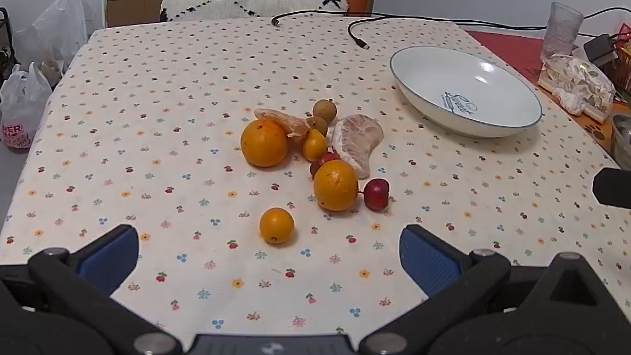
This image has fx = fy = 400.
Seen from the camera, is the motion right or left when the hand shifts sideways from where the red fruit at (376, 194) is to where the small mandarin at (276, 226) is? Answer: Left.
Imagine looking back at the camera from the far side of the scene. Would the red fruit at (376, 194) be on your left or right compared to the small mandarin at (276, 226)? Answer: Left.
